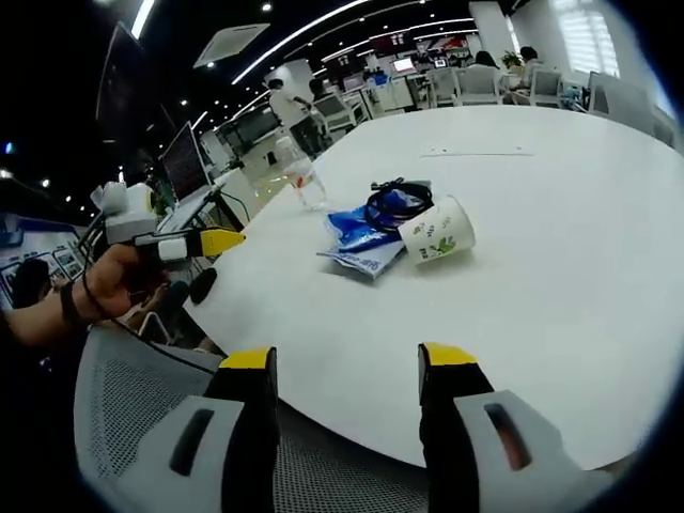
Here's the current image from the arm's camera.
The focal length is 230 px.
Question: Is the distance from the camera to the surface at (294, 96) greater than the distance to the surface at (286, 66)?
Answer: No.

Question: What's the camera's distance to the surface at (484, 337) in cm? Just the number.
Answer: 17.7

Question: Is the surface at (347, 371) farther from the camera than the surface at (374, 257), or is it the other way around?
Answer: surface at (374, 257)

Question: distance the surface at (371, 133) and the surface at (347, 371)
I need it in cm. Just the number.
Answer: 89.5

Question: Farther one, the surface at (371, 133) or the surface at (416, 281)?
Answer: surface at (371, 133)

